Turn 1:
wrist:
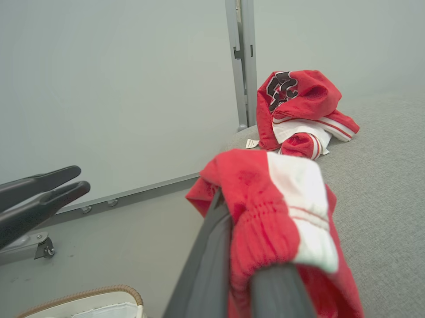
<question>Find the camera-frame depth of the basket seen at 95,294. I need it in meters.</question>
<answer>0.448 m</answer>
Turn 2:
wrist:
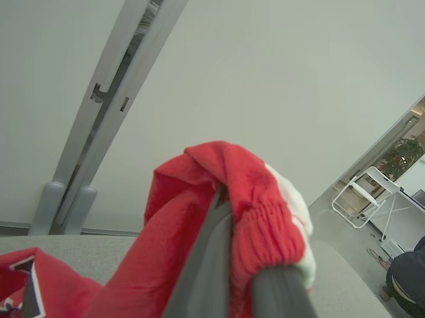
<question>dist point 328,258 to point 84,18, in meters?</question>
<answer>0.934 m</answer>
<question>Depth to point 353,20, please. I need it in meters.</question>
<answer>0.510 m</answer>
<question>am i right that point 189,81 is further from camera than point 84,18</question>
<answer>Yes</answer>
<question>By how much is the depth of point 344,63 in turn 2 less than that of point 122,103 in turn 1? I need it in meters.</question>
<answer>0.108 m</answer>
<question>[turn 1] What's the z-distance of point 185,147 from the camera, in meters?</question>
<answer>0.805 m</answer>
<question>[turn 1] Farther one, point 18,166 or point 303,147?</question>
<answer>Point 18,166</answer>
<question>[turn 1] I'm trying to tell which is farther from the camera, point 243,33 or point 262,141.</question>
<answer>Point 243,33</answer>
